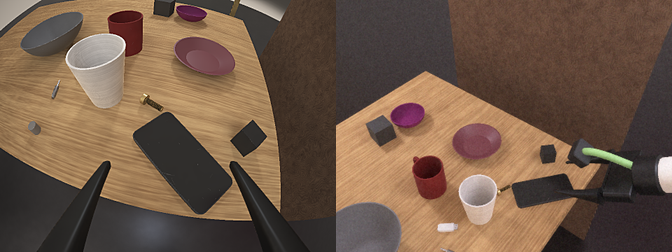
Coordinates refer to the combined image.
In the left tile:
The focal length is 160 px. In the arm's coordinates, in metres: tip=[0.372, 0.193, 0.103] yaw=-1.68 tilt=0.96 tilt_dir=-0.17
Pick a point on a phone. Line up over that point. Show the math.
Phone: at (182, 161)
Spot straight below the gripper: (159, 188)
Offset right in the picture ≈ 0.032 m
Offset up in the picture ≈ 0.038 m
Picture right, in the arm's axes = (cos(yaw), sin(yaw)) = (cos(-1.68), sin(-1.68)) = (-0.109, -0.994)
Picture up, in the arm's axes = (-sin(yaw), cos(yaw)) = (0.994, -0.109)
Move = offset right × picture right + offset up × picture up = 0.032 × (-0.109, -0.994) + 0.038 × (0.994, -0.109) = (0.034, -0.036) m
Target = tip + move = (0.372, 0.193) + (0.034, -0.036) = (0.406, 0.157) m
Distance to move = √(0.034² + (-0.036)²) = 0.050 m
Lined up before the move (within 0.02 m)? 0.050 ≥ 0.02, so no
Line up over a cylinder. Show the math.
Cylinder: at (34, 127)
Spot straight below the gripper: (159, 188)
Offset right in the picture ≈ -0.219 m
Offset up in the picture ≈ 0.073 m
Picture right, in the arm's axes = (cos(yaw), sin(yaw)) = (cos(-1.68), sin(-1.68)) = (-0.109, -0.994)
Picture up, in the arm's axes = (-sin(yaw), cos(yaw)) = (0.994, -0.109)
Move = offset right × picture right + offset up × picture up = -0.219 × (-0.109, -0.994) + 0.073 × (0.994, -0.109) = (0.096, 0.210) m
Target = tip + move = (0.372, 0.193) + (0.096, 0.210) = (0.468, 0.403) m
Distance to move = √(0.096² + 0.210²) = 0.231 m
Lined up before the move (within 0.02 m)? 0.231 ≥ 0.02, so no
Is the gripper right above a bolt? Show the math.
Bolt: at (150, 102)
Spot straight below the gripper: (159, 188)
Offset right in the picture ≈ -0.020 m
Offset up in the picture ≈ 0.134 m
Picture right, in the arm's axes = (cos(yaw), sin(yaw)) = (cos(-1.68), sin(-1.68)) = (-0.109, -0.994)
Picture up, in the arm's axes = (-sin(yaw), cos(yaw)) = (0.994, -0.109)
Move = offset right × picture right + offset up × picture up = -0.020 × (-0.109, -0.994) + 0.134 × (0.994, -0.109) = (0.135, 0.005) m
Target = tip + move = (0.372, 0.193) + (0.135, 0.005) = (0.507, 0.198) m
Distance to move = √(0.135² + 0.005²) = 0.135 m
Lined up (within 0.02 m)? 0.135 ≥ 0.02, so no
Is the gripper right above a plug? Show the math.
Plug: at (55, 90)
Spot straight below the gripper: (159, 188)
Offset right in the picture ≈ -0.214 m
Offset up in the picture ≈ 0.162 m
Picture right, in the arm's axes = (cos(yaw), sin(yaw)) = (cos(-1.68), sin(-1.68)) = (-0.109, -0.994)
Picture up, in the arm's axes = (-sin(yaw), cos(yaw)) = (0.994, -0.109)
Move = offset right × picture right + offset up × picture up = -0.214 × (-0.109, -0.994) + 0.162 × (0.994, -0.109) = (0.184, 0.195) m
Target = tip + move = (0.372, 0.193) + (0.184, 0.195) = (0.556, 0.388) m
Distance to move = √(0.184² + 0.195²) = 0.268 m
Lined up (within 0.02 m)? 0.268 ≥ 0.02, so no
